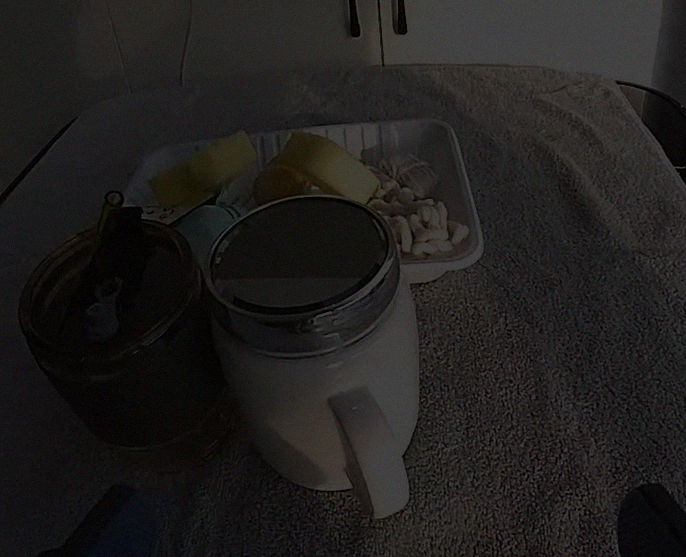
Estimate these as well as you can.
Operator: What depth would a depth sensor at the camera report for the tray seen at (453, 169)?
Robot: 40.8 cm
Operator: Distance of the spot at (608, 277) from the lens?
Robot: 34.6 cm
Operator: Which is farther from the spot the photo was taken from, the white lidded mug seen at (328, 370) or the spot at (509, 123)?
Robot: the spot at (509, 123)
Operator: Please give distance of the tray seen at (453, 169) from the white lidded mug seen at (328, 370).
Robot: 25.0 cm
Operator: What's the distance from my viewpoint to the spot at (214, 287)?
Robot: 20.5 cm
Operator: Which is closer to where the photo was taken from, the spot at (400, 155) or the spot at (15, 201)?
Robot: the spot at (400, 155)
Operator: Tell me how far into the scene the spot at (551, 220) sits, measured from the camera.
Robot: 39.8 cm
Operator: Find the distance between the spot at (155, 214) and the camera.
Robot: 39.4 cm
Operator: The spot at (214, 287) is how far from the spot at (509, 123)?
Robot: 40.4 cm
